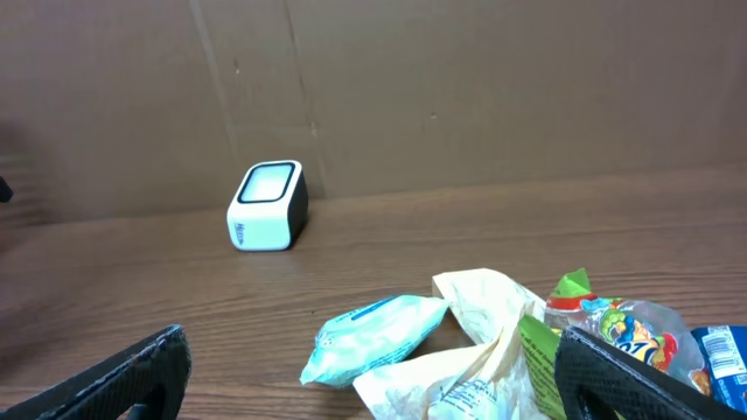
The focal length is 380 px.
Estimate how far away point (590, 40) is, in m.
0.515
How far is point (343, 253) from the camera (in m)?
0.489
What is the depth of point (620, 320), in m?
0.249
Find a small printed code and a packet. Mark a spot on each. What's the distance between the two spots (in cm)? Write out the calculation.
Small printed code: at (727, 363), depth ≈ 23.8 cm
Packet: at (367, 338), depth ≈ 28.5 cm
Gap in the image plane ≈ 22.8 cm
Depth gap = 28.5 − 23.8 = 4.7 cm
Straight-line distance = √(gap in the image plane² + depth gap²) = √(22.8² + 4.7²) = 23.3 cm
